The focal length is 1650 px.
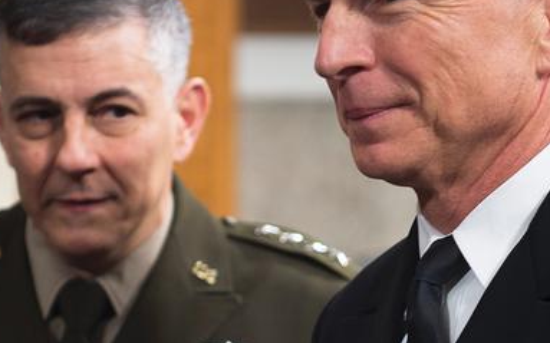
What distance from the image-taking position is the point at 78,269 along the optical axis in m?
1.92

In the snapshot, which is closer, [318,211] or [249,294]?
[249,294]

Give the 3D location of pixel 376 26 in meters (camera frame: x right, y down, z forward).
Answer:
(0.08, -0.11, 1.27)

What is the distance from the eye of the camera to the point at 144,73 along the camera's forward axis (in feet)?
6.04

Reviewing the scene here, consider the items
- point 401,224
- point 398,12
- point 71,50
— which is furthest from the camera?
point 401,224

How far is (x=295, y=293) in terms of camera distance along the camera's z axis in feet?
6.55

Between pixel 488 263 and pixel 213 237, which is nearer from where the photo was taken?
pixel 488 263

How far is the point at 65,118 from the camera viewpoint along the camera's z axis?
1816 mm

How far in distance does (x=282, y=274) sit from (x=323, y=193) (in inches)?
239

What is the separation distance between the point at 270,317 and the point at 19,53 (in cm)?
43

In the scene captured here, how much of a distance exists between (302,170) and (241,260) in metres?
6.04

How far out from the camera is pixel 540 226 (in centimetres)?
128

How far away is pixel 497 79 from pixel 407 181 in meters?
0.11

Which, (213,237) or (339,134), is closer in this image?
(213,237)

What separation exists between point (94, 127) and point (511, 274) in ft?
2.24

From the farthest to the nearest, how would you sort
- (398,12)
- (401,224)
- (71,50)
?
(401,224)
(71,50)
(398,12)

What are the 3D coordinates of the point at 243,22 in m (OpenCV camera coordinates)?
(-0.15, -0.71, 7.91)

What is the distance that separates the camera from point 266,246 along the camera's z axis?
6.77 ft

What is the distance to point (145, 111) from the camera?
184 cm

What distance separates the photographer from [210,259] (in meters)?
1.96

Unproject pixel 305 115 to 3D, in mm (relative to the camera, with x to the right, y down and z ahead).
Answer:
(147, -271, 8056)

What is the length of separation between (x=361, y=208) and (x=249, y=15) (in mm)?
1086

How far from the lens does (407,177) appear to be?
129cm
